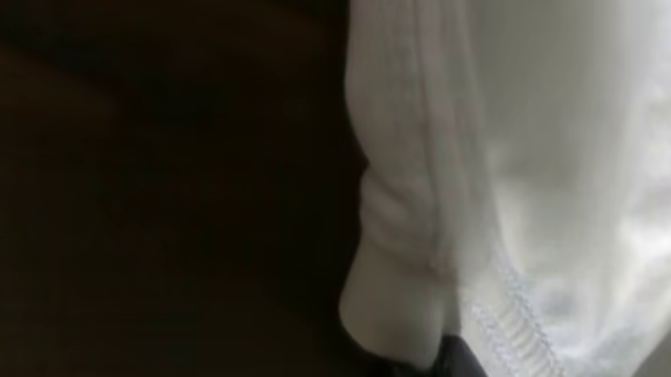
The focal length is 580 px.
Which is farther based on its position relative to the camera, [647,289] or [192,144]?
[647,289]

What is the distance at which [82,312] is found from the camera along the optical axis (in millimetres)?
83

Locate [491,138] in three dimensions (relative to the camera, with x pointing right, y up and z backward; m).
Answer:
(0.024, 0.008, -0.087)

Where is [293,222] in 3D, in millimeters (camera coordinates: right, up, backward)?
(-6, -5, -86)

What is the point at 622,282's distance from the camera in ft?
0.34

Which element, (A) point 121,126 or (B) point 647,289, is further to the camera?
(B) point 647,289

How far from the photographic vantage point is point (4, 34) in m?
0.07

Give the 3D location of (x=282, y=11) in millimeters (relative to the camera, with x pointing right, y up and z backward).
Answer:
(-7, 23, -76)

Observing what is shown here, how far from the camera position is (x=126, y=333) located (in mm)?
86

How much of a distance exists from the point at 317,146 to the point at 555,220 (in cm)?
4.3

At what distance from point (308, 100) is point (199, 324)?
36mm

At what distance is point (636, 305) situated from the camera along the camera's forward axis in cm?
10.7

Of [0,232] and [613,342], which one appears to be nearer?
[0,232]

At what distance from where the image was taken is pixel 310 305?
0.300 ft

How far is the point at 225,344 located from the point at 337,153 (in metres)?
0.03

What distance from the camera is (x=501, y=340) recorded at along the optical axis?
100 mm

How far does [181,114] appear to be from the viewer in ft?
0.25

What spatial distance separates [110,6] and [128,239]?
0.03 meters

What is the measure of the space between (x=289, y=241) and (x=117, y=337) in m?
0.03

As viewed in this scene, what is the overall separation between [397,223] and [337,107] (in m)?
0.02

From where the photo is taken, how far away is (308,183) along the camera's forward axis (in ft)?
0.28
